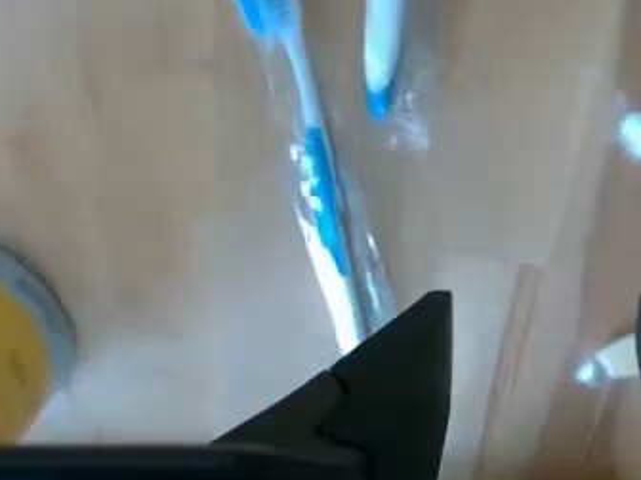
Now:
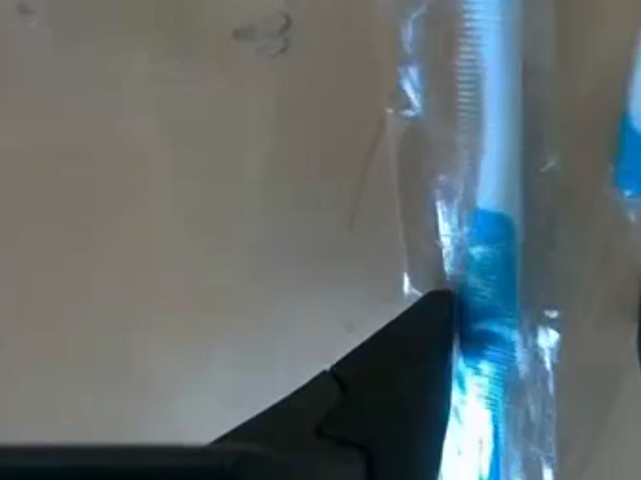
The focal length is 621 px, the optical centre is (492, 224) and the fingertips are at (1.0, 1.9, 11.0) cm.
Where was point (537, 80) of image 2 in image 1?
[317, 64]
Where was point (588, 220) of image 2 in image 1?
[361, 143]
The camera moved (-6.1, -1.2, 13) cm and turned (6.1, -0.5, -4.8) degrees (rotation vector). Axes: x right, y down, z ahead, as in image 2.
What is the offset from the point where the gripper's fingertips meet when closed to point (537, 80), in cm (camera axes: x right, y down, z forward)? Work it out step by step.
Match in image 1: (317, 64)
Lens distortion: small
With the camera's turn undone = (317, 64) rotated by (-6.1, 0.5, 4.8) degrees = (338, 120)
Parallax in x = 338 - 537 = -199 px
Pixels from centre = 338 - 492 = -154 px
Depth = (focal length × move right - pixels from centre × move ahead) / parallax = (621 × (-6.1) - (-154) × 13) / (-199) = (-3788.1 - (-2002)) / (-199) = -1786.1 / (-199) = 9.0 cm
Right of the camera = (x - centre x) × depth / focal length = (537 - 492) × 9.0 / 621 = 0.7 cm
Down from the camera = (y - centre y) × depth / focal length = (80 - 224) × 9.0 / 621 = -2.1 cm
From the fingertips = (right, down, depth) - fingertips = (0.7, -2.1, 9.0) - (1.0, 1.9, 11.0) = (-0.3, -4.0, -2.0) cm
If I closed now, would that point be between the fingertips? no
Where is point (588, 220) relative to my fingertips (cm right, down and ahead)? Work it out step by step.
Match in image 1: (361, 143)
Lens distortion: small
With the camera's turn undone = (361, 143) rotated by (-6.1, 0.5, 4.8) degrees = (372, 199)
Parallax in x = 372 - 588 = -216 px
Pixels from centre = 372 - 492 = -120 px
Depth = (focal length × move right - pixels from centre × move ahead) / parallax = (621 × (-6.1) - (-120) × 13) / (-216) = (-3788.1 - (-1560)) / (-216) = -2228.1 / (-216) = 10.3 cm
Right of the camera = (x - centre x) × depth / focal length = (588 - 492) × 10.3 / 621 = 1.6 cm
Down from the camera = (y - centre y) × depth / focal length = (220 - 224) × 10.3 / 621 = -0.1 cm
From the fingertips = (right, down, depth) - fingertips = (1.6, -0.1, 10.3) - (1.0, 1.9, 11.0) = (0.6, -2.0, -0.7) cm
If I closed now, would that point be between the fingertips? no
